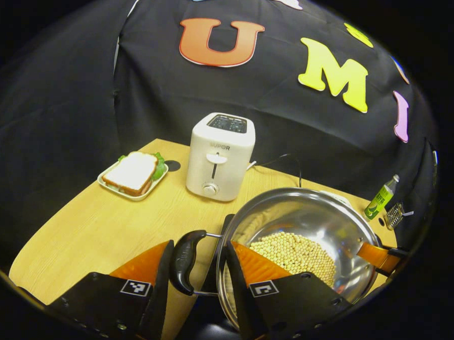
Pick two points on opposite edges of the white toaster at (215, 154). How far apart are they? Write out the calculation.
True size ≈ 11.2 cm
Edge pixels: (190, 148), (249, 163)
Apparent size = √((249 - 190)² + (163 - 148)²) = 61 px
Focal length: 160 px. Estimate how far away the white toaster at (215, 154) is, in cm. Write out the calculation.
Depth = focal length · true size / apparent size = 160 · 11.2 / 61 = 29.4 cm
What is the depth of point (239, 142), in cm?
26.2
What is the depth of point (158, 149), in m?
0.515
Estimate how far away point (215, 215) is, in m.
0.313
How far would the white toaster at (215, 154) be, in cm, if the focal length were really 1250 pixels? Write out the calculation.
Depth = focal length · true size / apparent size = 1250 · 11.2 / 61 = 229.5 cm
